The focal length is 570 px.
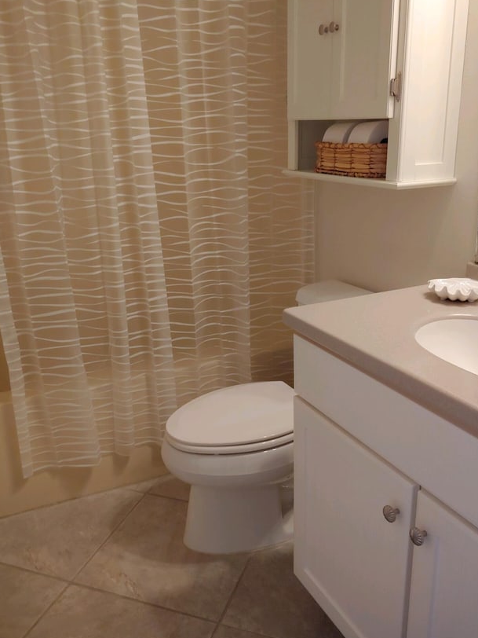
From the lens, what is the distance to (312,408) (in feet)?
4.20

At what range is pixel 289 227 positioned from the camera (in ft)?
7.13

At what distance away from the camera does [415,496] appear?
100 cm

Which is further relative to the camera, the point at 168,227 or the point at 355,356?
the point at 168,227

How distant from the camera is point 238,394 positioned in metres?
1.86

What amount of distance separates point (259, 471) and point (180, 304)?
0.72m

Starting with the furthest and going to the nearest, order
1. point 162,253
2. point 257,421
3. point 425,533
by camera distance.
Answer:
1. point 162,253
2. point 257,421
3. point 425,533

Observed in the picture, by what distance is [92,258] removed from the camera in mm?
1901

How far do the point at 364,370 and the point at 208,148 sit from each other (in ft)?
3.83

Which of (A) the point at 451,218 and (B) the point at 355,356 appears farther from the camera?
(A) the point at 451,218

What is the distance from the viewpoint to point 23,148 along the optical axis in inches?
67.9

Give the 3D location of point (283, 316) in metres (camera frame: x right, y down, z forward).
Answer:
(0.10, -0.01, 1.29)

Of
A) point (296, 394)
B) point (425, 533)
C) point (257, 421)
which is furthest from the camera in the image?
point (257, 421)

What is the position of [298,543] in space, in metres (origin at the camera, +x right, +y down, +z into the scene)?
(0.15, 0.57, 1.44)

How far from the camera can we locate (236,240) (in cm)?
207

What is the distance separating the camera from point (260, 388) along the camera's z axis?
1.89 m

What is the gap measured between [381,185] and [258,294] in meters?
0.85

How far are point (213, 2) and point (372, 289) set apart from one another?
1.06 meters

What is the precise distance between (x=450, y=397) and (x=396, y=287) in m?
0.98

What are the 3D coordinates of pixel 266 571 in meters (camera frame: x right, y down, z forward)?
(0.08, 0.77, 1.73)

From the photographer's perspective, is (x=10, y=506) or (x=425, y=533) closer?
(x=425, y=533)

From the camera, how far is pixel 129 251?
1950 millimetres

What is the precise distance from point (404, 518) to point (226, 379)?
1.25m
